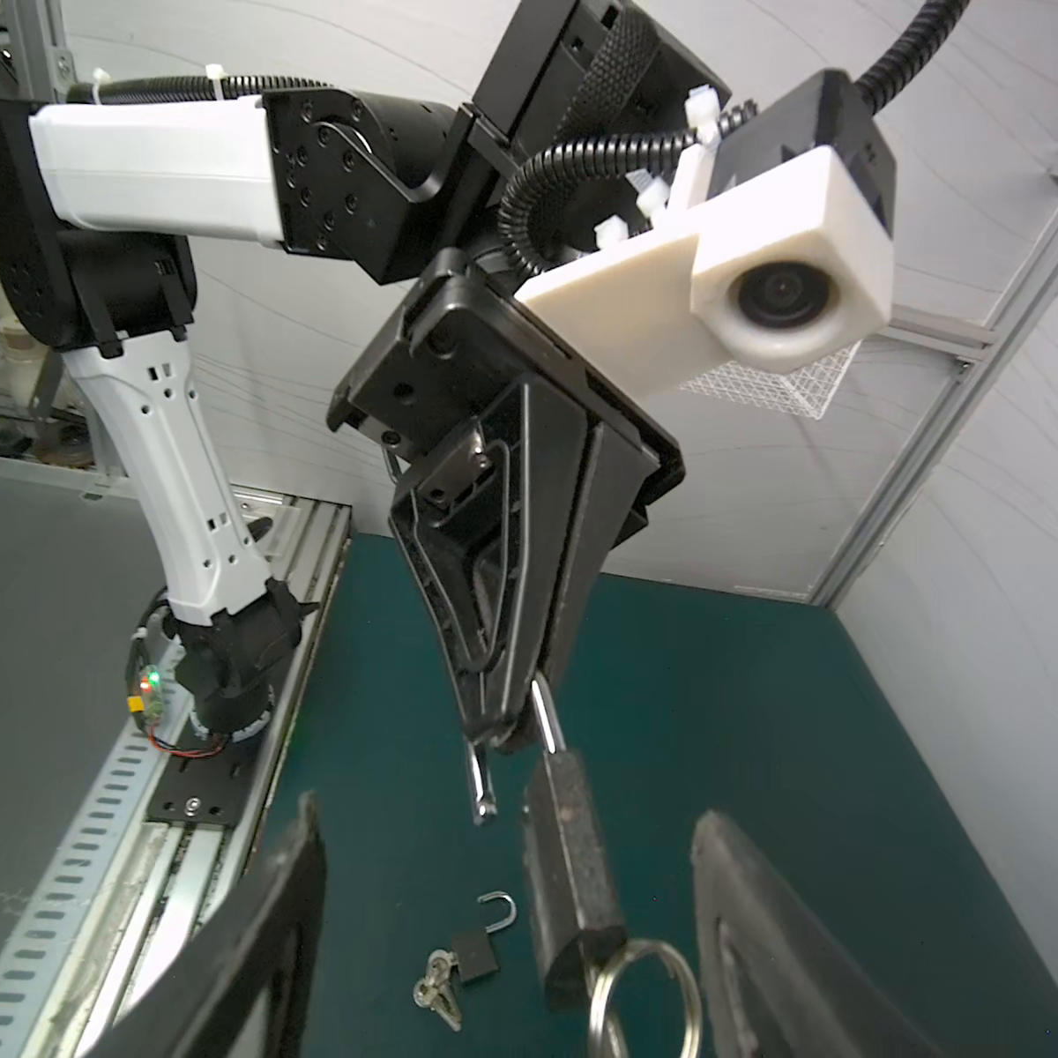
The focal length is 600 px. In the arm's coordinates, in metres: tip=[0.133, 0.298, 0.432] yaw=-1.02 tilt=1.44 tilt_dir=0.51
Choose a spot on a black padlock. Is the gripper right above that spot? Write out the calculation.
Black padlock: pixel (566, 870)
Going straight down, the gripper lands: below the image
Error right in the image ~ 0.011 m
Error up in the image ~ -0.001 m
Image right, in the arm's axes = (cos(yaw), sin(yaw)) = (cos(-1.02), sin(-1.02)) = (0.523, -0.852)
Image up, in the arm's axes = (-sin(yaw), cos(yaw)) = (0.852, 0.523)
Move = error right * image right + error up * image up = 0.011 * (0.523, -0.852) + (-0.001) * (0.852, 0.523) = (0.005, -0.010) m
Target = tip + move = (0.133, 0.298) + (0.005, -0.010) = (0.138, 0.288) m
Length of the move = sqrt(0.005**2 + (-0.010)**2) = 0.011 m
Lined up (within 0.02 m)? 0.011 < 0.02, so yes
